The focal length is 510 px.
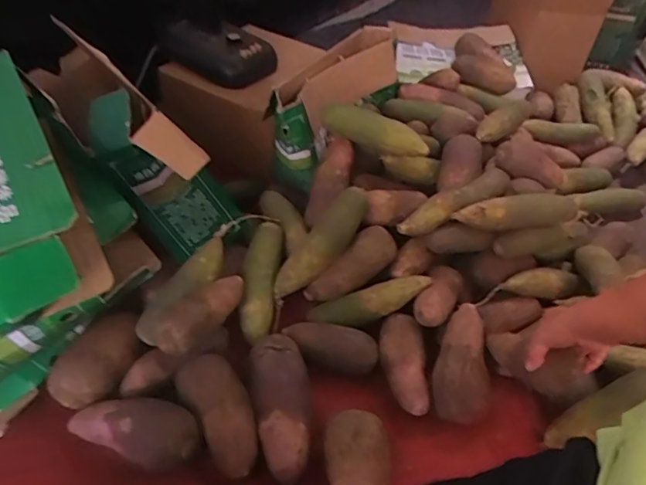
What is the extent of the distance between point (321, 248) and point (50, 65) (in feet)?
2.48

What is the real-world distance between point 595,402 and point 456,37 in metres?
1.14

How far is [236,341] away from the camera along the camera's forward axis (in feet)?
2.60

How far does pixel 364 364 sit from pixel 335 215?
0.778 ft

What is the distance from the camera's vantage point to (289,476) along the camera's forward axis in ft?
2.18

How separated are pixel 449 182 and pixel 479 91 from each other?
424mm

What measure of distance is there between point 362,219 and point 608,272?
0.39m

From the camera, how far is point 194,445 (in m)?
0.66

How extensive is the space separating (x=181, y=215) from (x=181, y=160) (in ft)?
0.44

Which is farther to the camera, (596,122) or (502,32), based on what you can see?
(502,32)

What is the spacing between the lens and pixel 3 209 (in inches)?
20.11

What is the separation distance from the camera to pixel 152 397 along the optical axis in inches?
27.10

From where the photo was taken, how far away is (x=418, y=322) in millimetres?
795

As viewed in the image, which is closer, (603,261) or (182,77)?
(603,261)

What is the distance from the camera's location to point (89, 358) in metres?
0.70

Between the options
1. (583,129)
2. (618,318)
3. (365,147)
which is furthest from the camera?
(583,129)

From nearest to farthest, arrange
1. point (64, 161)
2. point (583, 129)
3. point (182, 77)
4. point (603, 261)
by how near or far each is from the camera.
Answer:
1. point (64, 161)
2. point (603, 261)
3. point (182, 77)
4. point (583, 129)

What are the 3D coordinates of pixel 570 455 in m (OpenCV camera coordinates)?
(0.177, 0.152, 0.366)

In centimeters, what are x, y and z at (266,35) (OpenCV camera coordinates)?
(-15.6, -57.7, 142.0)

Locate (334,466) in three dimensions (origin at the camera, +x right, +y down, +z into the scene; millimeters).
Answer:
(15, 275, 628)

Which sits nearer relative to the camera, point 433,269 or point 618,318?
point 618,318

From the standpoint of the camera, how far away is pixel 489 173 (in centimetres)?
89.5

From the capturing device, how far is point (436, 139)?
100.4 cm
